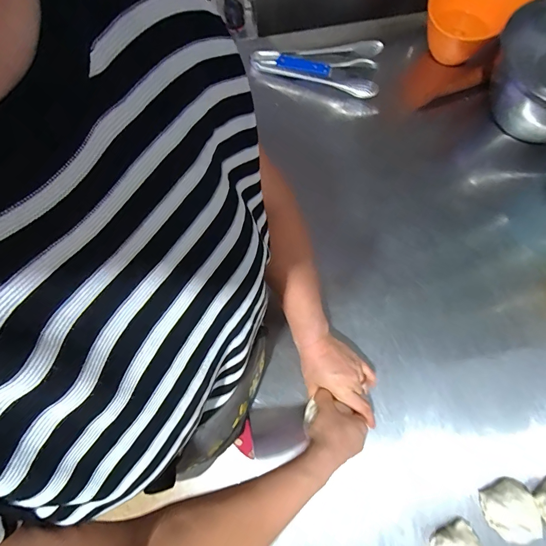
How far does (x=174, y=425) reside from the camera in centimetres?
23.0

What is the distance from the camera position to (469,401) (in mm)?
549

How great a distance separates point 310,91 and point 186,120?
0.645 metres

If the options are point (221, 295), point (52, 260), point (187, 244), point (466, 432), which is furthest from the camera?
point (466, 432)

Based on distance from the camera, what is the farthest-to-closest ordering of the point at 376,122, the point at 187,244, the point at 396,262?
the point at 376,122, the point at 396,262, the point at 187,244

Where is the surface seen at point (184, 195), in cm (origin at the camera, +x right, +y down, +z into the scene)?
(-5.5, -4.8, 21.7)

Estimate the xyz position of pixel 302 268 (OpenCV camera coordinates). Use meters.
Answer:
(0.038, -0.006, 0.444)

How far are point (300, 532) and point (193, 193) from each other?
0.521 m

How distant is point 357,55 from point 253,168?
2.055 feet

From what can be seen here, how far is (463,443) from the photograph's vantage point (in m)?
0.531

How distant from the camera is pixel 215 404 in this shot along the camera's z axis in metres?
0.320

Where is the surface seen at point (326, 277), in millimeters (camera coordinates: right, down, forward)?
(93, 8, 609)

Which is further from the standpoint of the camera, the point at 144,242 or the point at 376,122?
the point at 376,122

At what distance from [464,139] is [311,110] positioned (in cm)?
35.2

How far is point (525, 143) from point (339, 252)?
1.487 ft

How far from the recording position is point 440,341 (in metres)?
0.579

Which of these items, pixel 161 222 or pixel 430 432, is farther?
pixel 430 432

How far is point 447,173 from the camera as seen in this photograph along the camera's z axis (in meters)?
0.803

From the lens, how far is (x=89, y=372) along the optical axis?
0.570 feet

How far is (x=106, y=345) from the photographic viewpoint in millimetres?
185

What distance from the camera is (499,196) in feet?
2.401

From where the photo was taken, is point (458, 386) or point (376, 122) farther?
point (376, 122)

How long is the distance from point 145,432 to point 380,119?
834mm
